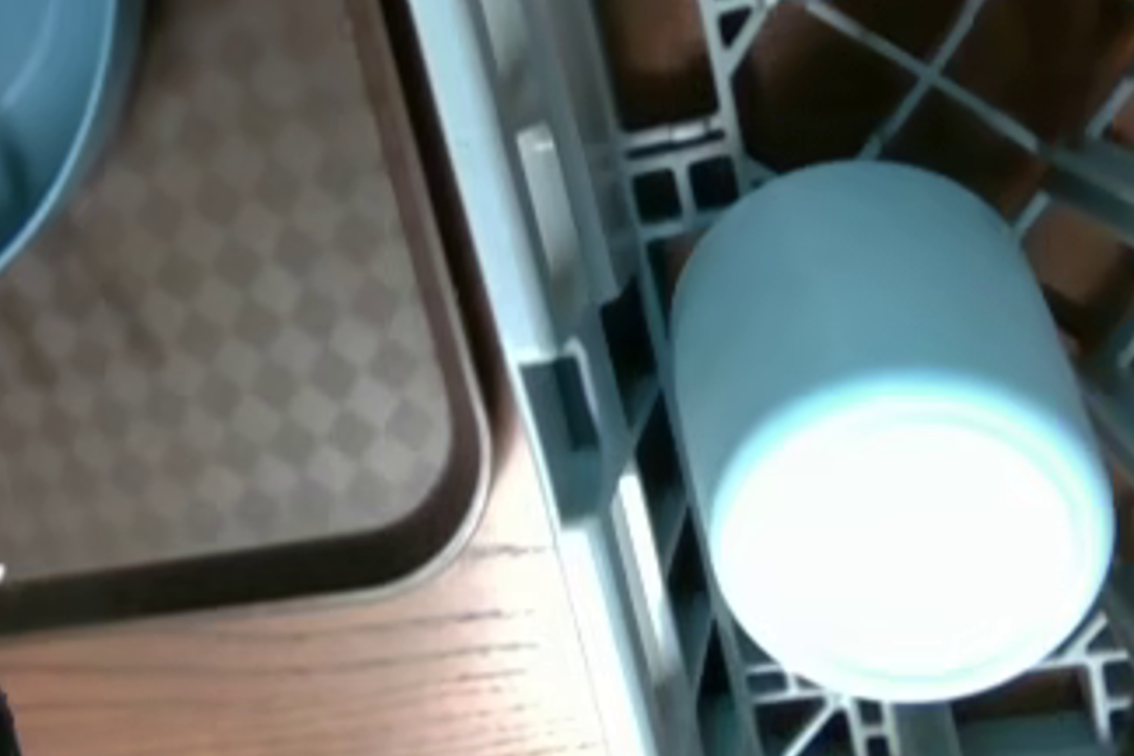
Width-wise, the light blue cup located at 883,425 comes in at 6.4 cm.
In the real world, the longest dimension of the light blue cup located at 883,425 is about 10.5 cm.
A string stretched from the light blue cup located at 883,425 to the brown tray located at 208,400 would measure 20.4 cm.
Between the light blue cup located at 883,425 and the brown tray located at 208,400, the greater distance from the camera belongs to the brown tray.
